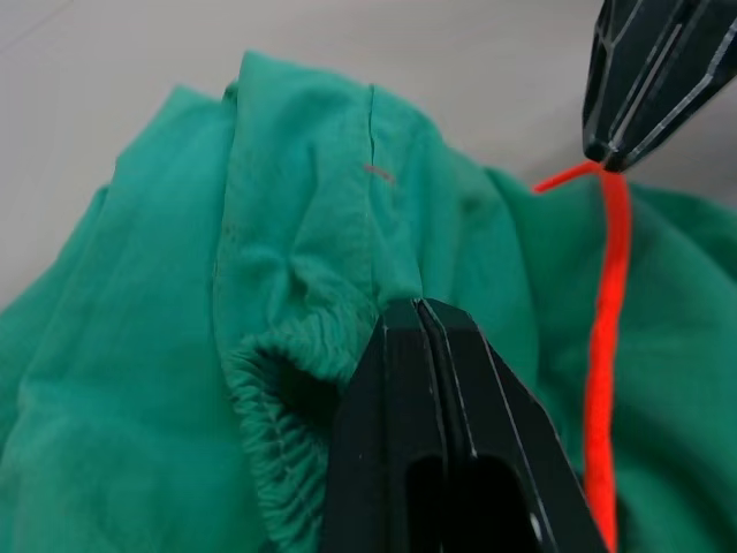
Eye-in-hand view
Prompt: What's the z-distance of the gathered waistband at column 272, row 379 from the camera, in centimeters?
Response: The depth is 8.5 centimeters.

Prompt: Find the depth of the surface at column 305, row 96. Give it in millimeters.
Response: Close to 134 millimeters.

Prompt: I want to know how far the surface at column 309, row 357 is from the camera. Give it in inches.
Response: Approximately 3.2 inches.

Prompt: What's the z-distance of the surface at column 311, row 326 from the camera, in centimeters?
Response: It's 8.8 centimeters away.

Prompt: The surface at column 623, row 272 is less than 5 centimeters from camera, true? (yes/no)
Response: No

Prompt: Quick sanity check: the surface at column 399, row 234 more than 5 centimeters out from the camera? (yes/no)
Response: Yes

